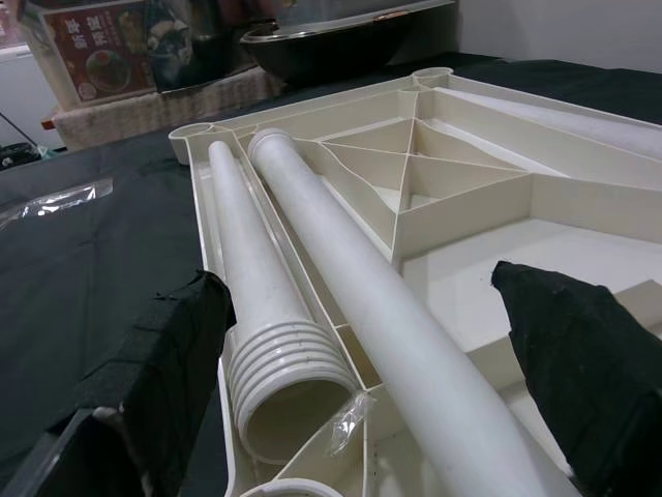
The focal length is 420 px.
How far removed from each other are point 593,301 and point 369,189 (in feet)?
0.74

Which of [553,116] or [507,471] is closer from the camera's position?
[507,471]

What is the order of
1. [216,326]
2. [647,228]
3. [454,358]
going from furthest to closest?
[647,228] > [454,358] > [216,326]

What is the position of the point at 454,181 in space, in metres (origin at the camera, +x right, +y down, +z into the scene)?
(0.091, -0.050, 0.311)

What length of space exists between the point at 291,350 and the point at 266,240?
10.7 cm

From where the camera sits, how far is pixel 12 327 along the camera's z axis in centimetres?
25.7

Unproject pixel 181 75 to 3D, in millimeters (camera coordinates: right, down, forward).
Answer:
(-320, -368, 885)

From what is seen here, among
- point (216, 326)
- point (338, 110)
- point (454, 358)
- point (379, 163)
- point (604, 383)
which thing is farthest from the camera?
point (338, 110)

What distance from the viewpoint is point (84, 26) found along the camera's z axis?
820 millimetres

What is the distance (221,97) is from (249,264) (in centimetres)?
80.2

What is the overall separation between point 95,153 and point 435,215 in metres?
0.51

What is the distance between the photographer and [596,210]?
0.854ft

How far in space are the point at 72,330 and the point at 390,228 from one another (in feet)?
0.66

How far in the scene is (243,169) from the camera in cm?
39.8

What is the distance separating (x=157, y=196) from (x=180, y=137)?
0.09 m

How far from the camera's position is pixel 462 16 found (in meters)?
0.73

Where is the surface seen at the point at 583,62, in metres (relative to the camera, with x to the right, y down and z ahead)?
(0.348, -0.256, 0.571)

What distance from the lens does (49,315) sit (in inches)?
10.31

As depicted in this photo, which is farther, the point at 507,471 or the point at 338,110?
the point at 338,110

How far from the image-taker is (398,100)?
19.63 inches

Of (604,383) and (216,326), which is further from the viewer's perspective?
(216,326)

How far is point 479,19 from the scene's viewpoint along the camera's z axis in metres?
0.70

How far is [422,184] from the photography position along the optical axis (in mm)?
325
